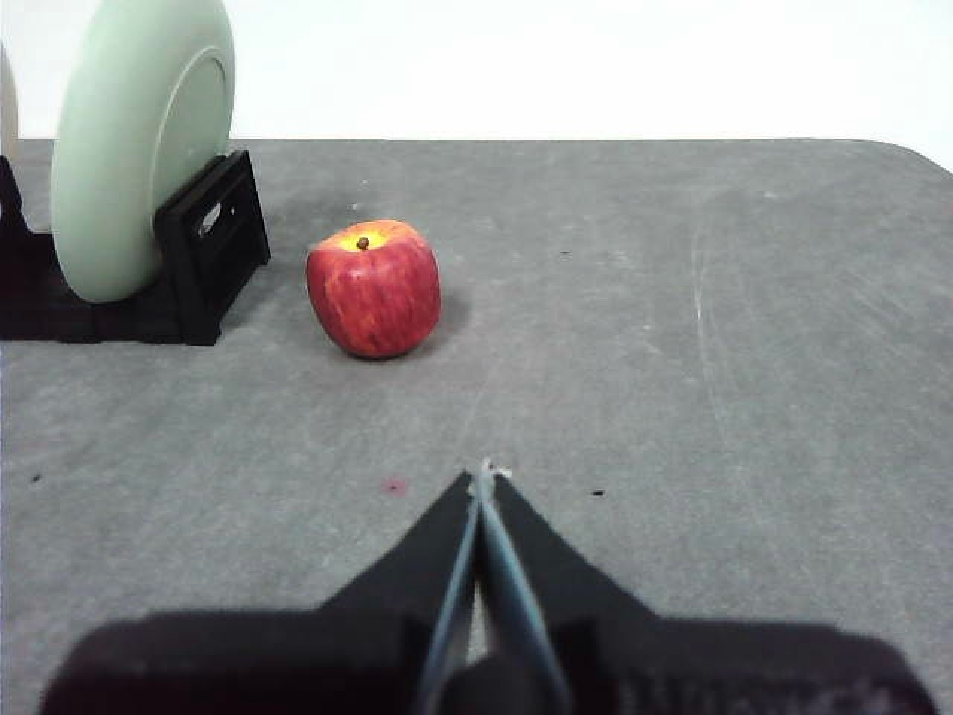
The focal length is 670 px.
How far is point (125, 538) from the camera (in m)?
0.272
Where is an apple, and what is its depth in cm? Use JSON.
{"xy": [373, 276], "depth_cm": 34.3}
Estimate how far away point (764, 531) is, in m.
0.274
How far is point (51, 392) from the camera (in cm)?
35.4
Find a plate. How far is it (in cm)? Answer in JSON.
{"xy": [151, 93], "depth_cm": 31.8}
